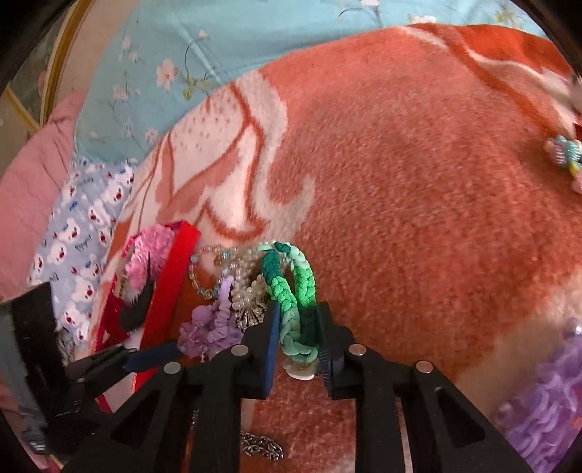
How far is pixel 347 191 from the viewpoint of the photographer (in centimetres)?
16.0

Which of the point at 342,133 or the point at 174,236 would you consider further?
the point at 174,236

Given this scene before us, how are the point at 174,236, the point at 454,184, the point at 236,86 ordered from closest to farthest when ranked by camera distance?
the point at 454,184 < the point at 174,236 < the point at 236,86

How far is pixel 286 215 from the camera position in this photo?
196mm

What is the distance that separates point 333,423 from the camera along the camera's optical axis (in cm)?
8.8

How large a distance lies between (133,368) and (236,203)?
20.2cm

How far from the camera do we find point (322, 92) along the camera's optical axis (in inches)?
8.75

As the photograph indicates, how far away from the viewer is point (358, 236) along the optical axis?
138 mm

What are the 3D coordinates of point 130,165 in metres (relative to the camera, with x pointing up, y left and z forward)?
(0.252, 0.494, 0.502)

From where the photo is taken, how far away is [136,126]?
1.240ft

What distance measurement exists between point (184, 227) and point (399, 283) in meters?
0.21

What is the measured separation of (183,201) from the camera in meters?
0.30

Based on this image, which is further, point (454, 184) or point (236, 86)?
point (236, 86)

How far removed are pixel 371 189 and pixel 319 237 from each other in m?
0.05

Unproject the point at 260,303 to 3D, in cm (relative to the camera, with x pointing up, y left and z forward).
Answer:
(-3.8, 2.4, 15.2)

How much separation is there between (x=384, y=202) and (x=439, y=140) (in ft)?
0.21

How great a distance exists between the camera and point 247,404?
12.7 cm

